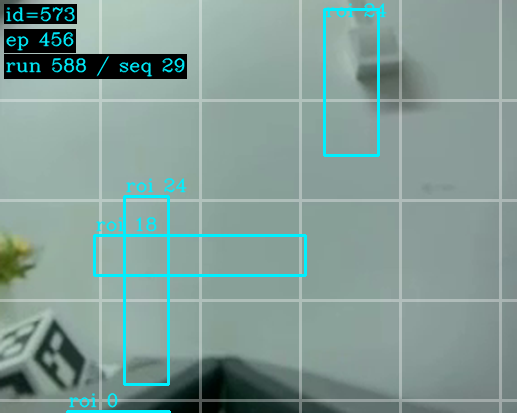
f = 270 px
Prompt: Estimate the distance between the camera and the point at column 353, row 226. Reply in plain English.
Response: I'd estimate 47.7 centimetres.

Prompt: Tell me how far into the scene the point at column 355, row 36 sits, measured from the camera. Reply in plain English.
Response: 45.4 centimetres.

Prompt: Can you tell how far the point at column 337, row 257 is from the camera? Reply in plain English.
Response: Approximately 47.9 centimetres.

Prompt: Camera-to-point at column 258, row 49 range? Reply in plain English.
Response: I'd say 53.3 centimetres.

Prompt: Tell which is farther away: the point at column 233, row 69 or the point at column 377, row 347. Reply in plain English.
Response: It would be the point at column 233, row 69.

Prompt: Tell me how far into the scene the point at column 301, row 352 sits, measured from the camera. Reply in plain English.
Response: It's 47.6 centimetres away.

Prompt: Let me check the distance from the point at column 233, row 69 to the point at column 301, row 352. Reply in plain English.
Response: Around 58.4 centimetres.

